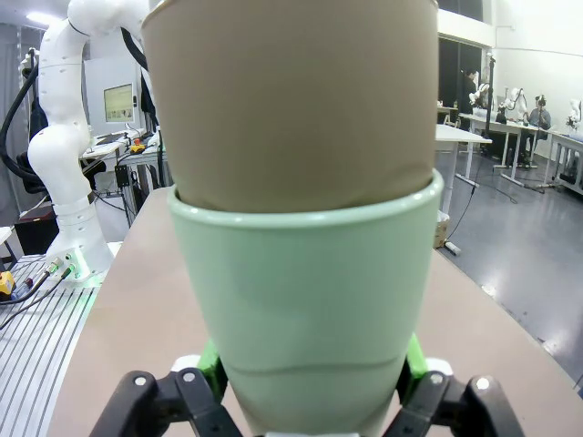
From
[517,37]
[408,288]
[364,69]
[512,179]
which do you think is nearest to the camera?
[364,69]

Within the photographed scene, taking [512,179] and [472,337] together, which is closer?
[472,337]

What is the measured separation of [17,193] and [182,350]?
4762 mm

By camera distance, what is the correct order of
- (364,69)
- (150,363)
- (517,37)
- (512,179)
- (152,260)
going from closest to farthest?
(364,69)
(150,363)
(152,260)
(512,179)
(517,37)

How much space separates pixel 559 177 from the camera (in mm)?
3609

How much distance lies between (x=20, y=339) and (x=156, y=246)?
1.356 feet

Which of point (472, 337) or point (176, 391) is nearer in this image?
point (176, 391)

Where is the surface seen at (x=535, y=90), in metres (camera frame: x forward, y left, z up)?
(4.080, -4.153, 2.369)

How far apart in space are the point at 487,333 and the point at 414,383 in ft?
1.206

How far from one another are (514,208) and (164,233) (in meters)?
3.740

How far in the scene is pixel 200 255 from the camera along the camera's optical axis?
7.2 cm

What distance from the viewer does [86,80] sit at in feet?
13.818

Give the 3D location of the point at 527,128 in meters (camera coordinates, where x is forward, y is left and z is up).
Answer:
(3.577, -3.325, 1.418)

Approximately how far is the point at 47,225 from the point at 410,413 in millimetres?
2365

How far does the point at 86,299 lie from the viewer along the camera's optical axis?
2.251 ft

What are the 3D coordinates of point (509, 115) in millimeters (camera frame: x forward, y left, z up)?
(3999, -3350, 1757)

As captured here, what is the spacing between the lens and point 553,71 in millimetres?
3559

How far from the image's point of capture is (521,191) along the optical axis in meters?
3.622

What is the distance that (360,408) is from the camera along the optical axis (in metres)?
0.091

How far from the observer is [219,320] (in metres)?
0.081

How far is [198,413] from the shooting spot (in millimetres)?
76

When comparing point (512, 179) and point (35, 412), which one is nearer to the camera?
point (35, 412)

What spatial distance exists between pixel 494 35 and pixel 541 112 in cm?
277.3
